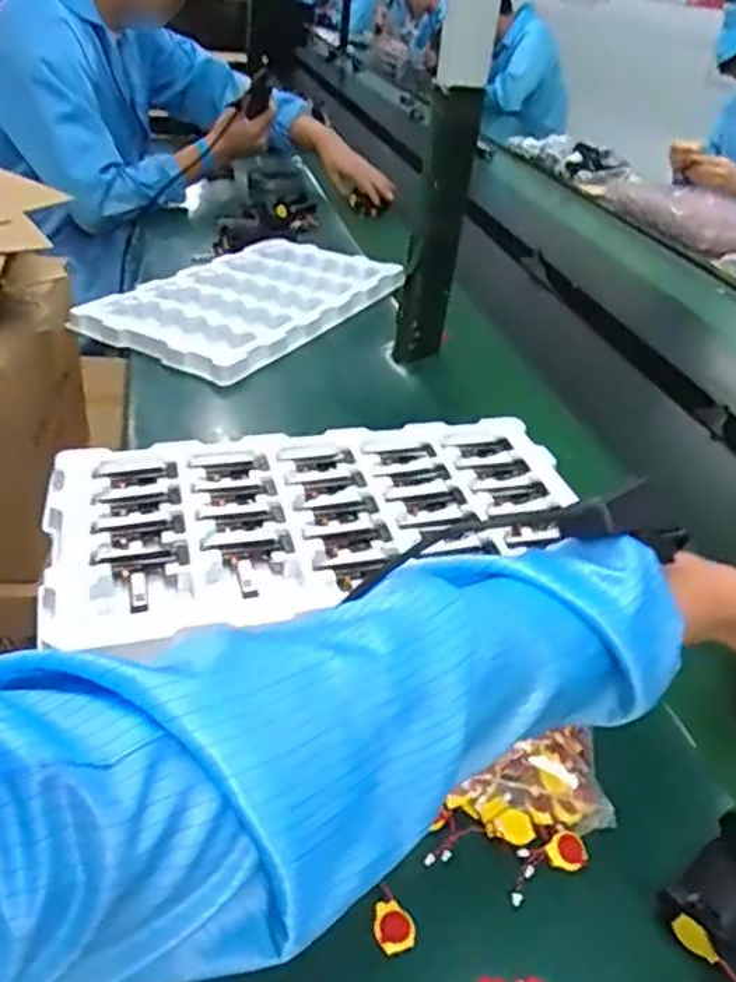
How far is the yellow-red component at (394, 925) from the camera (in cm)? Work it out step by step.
Endpoints: (377, 898), (413, 948)
Actual size ≈ 3.1 cm
Size in the image = √((413 − 377)² + (948 − 898)²) = 62 px
Focal length ≈ 790 px
Depth = focal length × actual size / size in the image = 790 × 3.1 / 62 = 39.5 cm
